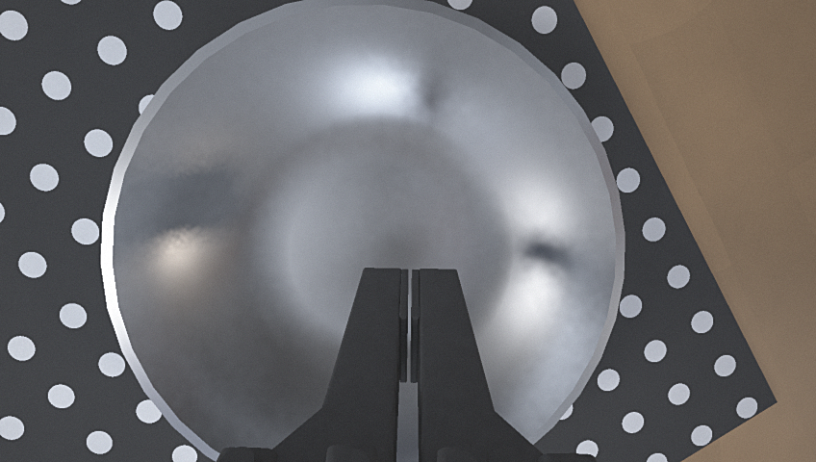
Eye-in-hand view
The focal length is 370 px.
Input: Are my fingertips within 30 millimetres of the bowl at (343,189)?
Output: no
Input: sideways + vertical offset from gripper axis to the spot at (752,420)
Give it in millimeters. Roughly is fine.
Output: right: 151 millimetres, down: 88 millimetres
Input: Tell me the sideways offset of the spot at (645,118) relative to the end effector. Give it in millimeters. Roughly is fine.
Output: right: 91 millimetres
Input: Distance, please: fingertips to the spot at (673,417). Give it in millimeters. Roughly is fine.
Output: roughly 142 millimetres
